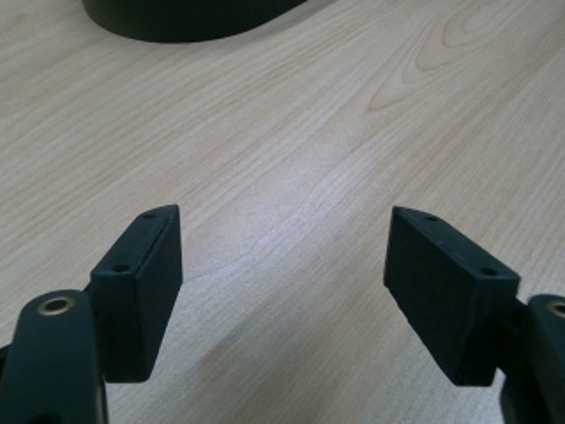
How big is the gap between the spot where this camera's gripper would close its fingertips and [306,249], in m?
0.033

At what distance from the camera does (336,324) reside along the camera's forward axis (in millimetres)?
128

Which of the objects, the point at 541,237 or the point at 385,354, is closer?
the point at 385,354

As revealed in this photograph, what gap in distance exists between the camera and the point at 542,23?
244 mm

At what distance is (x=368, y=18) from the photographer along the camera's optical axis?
242mm

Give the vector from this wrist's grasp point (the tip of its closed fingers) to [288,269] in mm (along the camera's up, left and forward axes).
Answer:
(-14, -2, 25)

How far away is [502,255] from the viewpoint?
14.8 cm

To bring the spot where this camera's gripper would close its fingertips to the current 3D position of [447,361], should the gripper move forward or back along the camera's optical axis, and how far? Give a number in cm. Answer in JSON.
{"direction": "back", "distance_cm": 3.4}

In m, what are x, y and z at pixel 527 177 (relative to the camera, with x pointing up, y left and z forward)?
(0.015, -0.102, 0.170)

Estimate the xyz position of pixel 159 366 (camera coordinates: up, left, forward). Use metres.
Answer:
(-0.048, 0.038, 0.116)

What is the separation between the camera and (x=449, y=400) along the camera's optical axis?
0.383 ft

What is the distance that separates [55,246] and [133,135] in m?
0.063

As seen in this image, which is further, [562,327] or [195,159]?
[195,159]

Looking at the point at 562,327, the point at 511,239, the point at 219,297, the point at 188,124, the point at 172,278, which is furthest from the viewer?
the point at 188,124

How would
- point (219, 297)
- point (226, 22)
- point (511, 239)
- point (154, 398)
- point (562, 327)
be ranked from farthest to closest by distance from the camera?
point (226, 22) > point (511, 239) > point (219, 297) > point (154, 398) > point (562, 327)

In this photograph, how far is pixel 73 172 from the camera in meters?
0.159

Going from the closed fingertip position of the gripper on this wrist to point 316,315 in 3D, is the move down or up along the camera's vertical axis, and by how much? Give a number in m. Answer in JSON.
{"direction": "down", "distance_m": 0.028}

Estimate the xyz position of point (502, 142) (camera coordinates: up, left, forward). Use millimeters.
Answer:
(32, -99, 182)

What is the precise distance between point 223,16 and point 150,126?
0.085m

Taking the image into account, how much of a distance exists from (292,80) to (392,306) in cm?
12.7

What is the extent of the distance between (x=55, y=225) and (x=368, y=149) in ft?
0.445

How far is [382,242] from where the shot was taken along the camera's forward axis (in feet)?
0.483

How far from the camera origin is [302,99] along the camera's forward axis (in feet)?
0.634

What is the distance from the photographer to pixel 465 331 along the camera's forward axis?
74 millimetres

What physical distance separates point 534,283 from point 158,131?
163mm

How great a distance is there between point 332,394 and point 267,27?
205mm

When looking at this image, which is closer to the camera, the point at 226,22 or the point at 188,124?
the point at 188,124
